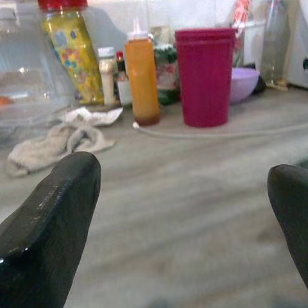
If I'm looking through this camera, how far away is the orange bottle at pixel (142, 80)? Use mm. 450 millimeters or so.
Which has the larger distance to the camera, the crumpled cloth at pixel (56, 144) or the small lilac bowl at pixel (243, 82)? The farther one is the small lilac bowl.
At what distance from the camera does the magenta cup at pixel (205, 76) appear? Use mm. 408 millimeters.
